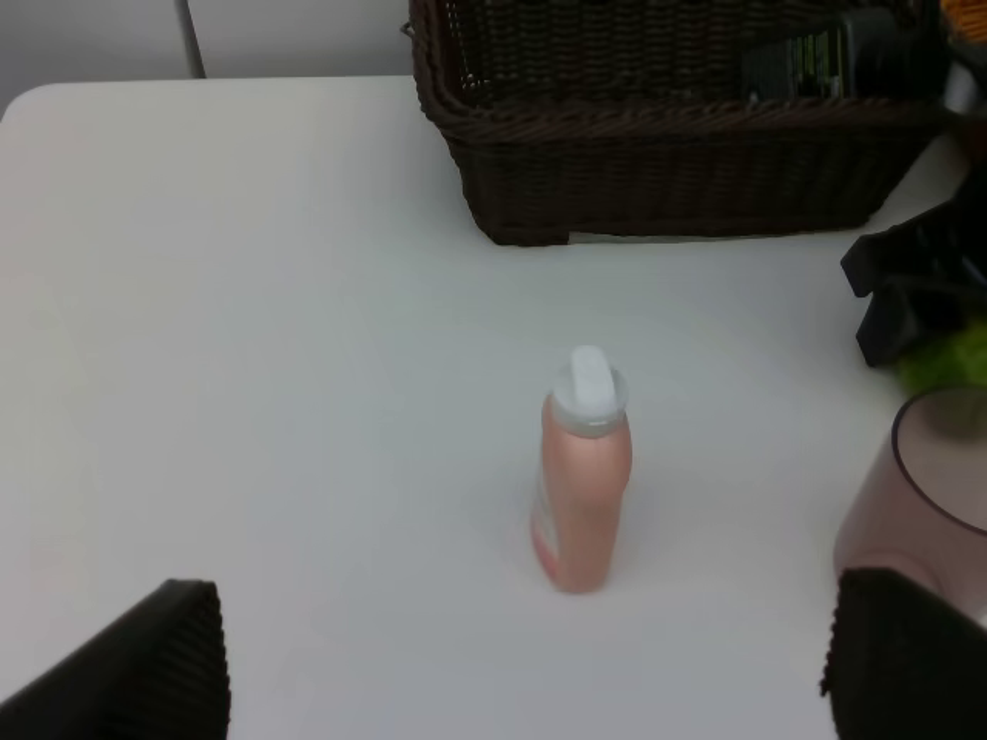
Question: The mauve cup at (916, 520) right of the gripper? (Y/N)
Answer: Y

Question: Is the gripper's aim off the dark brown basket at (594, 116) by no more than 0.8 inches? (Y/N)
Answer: N

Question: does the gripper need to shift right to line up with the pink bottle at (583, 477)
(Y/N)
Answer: Y

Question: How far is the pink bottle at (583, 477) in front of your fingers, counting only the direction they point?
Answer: 8 inches

